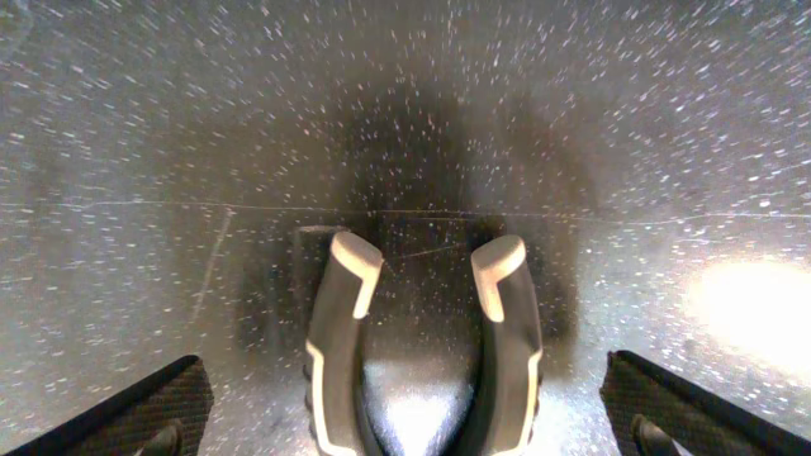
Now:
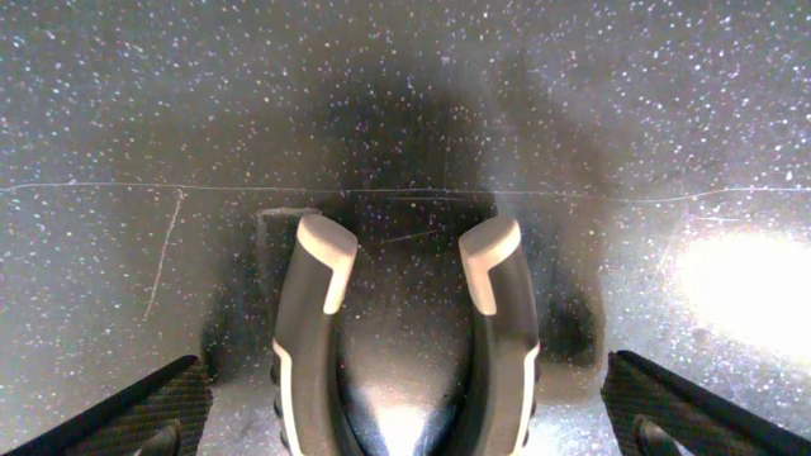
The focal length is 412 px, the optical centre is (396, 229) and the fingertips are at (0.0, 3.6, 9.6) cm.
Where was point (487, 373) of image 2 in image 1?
[495, 375]
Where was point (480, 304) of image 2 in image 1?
[489, 312]
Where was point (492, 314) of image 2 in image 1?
[500, 321]
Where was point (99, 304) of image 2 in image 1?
[153, 308]
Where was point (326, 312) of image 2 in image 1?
[355, 317]
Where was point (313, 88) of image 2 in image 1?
[347, 123]
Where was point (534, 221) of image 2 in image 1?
[537, 239]
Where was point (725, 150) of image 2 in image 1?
[706, 180]
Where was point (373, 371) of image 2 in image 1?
[392, 373]
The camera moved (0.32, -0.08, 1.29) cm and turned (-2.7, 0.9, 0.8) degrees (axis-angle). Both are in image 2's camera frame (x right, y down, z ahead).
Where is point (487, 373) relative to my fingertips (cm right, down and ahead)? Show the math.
Same point in image 1: (495, 375)
Lens distortion: small
Corrected for the turn = (495, 375) rotated by (2.7, -0.9, -0.8) degrees = (489, 352)
Shift in y = 352 - 373 = -21 px
Pixels from centre = 352 - 229 = 123 px
Depth = (focal length · move down - pixels from centre · move ahead) / shift = (412 · (-0.08) - 123 · 1.29) / (-21) = (-32.96 - 158.67) / (-21) = -191.63 / (-21) = 9.1 cm
Right of the camera = (x - centre x) · depth / focal length = (487 - 396) · 9.1 / 412 = 2.0 cm
Down from the camera = (y - centre y) · depth / focal length = (373 - 229) · 9.1 / 412 = 3.2 cm
Offset = (right, down, depth) - fingertips = (2.0, 3.2, 9.1) - (0.0, 3.6, 9.6) = (2.0, -0.4, -0.5) cm
Between the fingers? maybe
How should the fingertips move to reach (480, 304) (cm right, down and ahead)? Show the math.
Same point in image 1: (489, 312)
Lens distortion: small
Corrected for the turn = (489, 312) rotated by (2.7, -0.9, -0.8) degrees = (482, 290)
Shift in y = 290 - 304 = -14 px
Pixels from centre = 290 - 229 = 61 px
Depth = (focal length · move down - pixels from centre · move ahead) / shift = (412 · (-0.08) - 61 · 1.29) / (-14) = (-32.96 - 78.69) / (-14) = -111.65 / (-14) = 8.0 cm
Right of the camera = (x - centre x) · depth / focal length = (480 - 396) · 8.0 / 412 = 1.6 cm
Down from the camera = (y - centre y) · depth / focal length = (304 - 229) · 8.0 / 412 = 1.5 cm
Offset = (right, down, depth) - fingertips = (1.6, 1.5, 8.0) - (0.0, 3.6, 9.6) = (1.6, -2.1, -1.6) cm
Between the fingers? no
